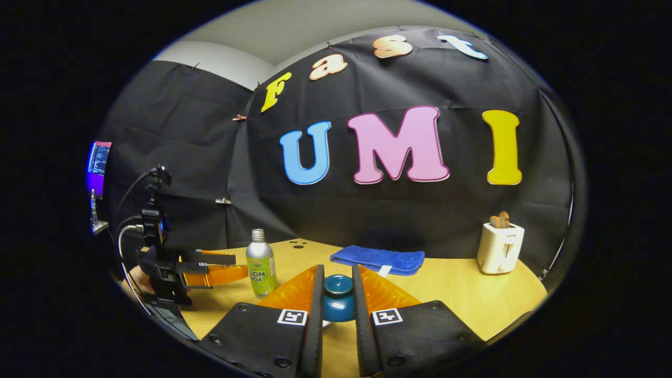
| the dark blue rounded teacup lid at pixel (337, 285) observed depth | 10.3 cm. |
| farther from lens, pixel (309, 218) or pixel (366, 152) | Pixel (309, 218). |
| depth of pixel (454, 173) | 46.8 cm. |
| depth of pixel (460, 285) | 29.7 cm. |
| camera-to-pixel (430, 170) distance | 51.7 cm. |
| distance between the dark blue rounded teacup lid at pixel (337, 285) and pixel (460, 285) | 44.3 cm. |
